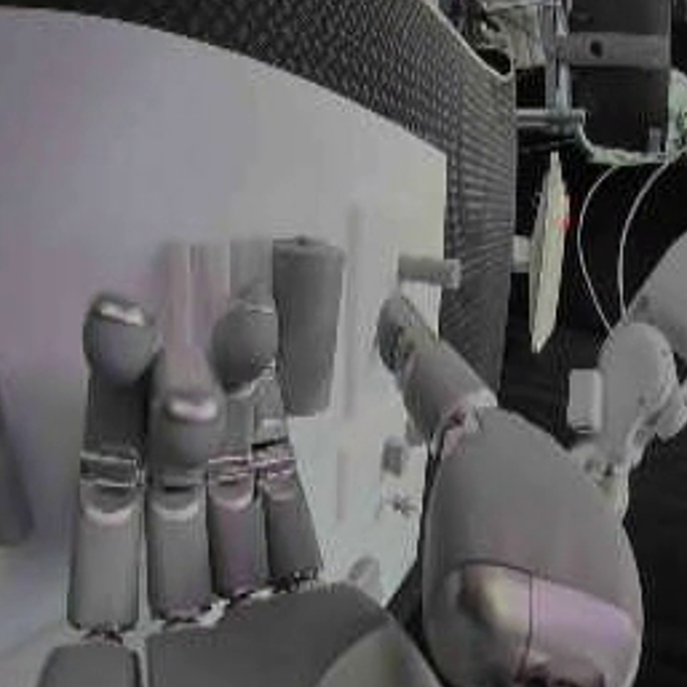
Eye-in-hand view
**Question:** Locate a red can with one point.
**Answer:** no red can visible

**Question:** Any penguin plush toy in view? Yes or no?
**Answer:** no

